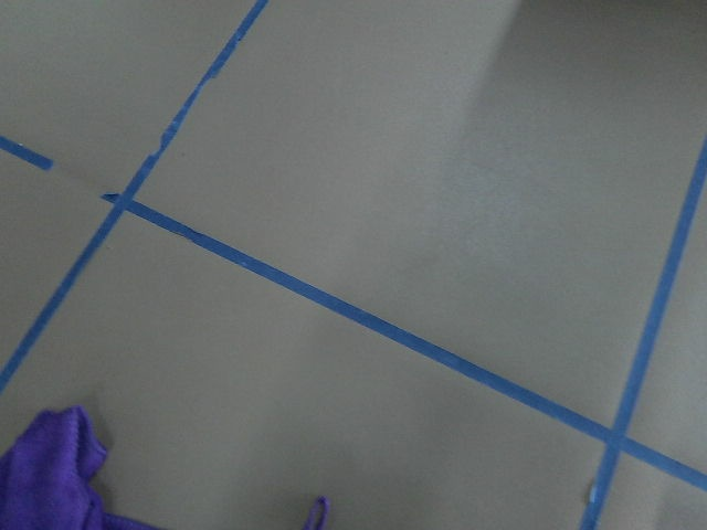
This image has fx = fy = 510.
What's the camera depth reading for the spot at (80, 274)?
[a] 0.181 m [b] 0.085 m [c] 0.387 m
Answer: c
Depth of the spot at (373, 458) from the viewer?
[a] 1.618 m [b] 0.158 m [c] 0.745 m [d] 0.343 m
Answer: d
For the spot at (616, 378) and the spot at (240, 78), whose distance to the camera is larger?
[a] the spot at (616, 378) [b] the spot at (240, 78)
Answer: b
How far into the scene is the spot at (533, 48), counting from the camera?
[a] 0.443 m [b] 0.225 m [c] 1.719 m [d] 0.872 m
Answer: a
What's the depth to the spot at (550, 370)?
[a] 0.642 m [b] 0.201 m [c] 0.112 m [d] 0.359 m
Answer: d
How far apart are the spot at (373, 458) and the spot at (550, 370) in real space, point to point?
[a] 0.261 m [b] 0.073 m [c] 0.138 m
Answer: c
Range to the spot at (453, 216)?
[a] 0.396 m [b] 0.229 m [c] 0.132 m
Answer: a
